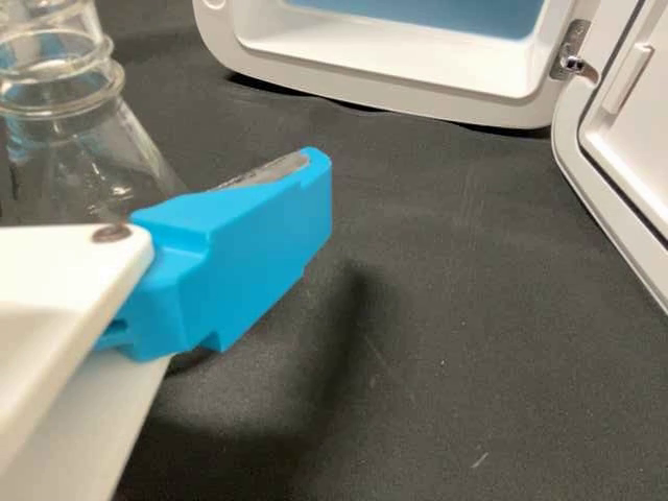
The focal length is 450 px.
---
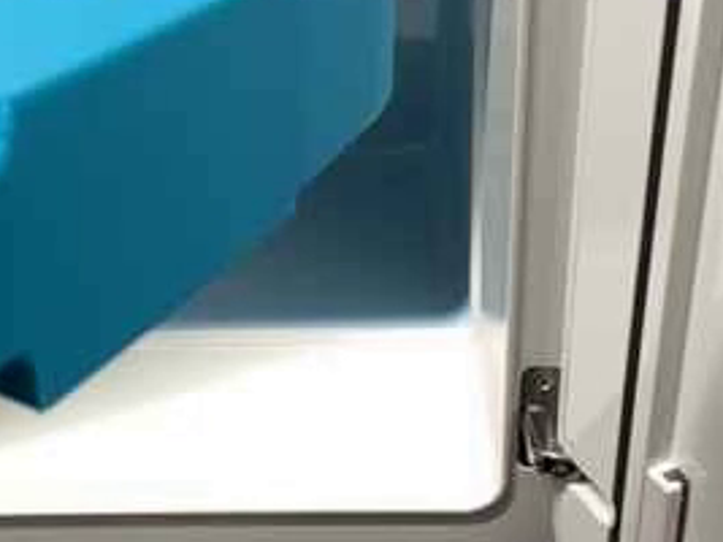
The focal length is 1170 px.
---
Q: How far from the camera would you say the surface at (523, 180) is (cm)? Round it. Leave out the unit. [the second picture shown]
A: 29
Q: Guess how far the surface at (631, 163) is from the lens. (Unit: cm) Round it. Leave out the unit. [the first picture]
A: 23
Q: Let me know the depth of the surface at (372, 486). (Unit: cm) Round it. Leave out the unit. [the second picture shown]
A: 36
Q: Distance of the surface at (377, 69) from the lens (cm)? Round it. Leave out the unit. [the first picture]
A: 31
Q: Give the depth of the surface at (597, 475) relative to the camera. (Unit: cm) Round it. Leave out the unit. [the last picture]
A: 31
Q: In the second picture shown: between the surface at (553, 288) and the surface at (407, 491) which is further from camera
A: surface at (407, 491)
